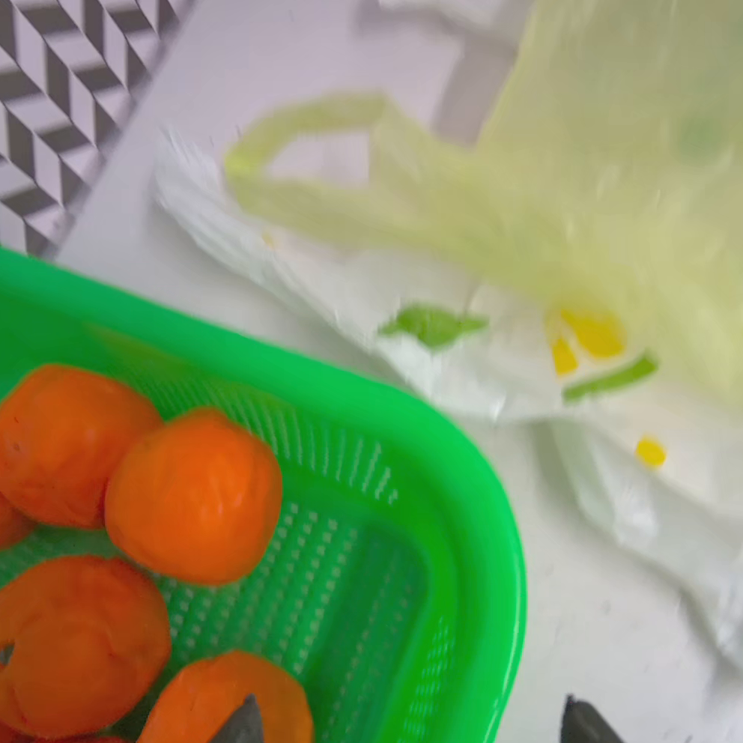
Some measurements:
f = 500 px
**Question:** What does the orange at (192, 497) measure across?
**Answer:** 6.7 cm

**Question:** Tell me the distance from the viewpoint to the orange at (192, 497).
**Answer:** 19.5 cm

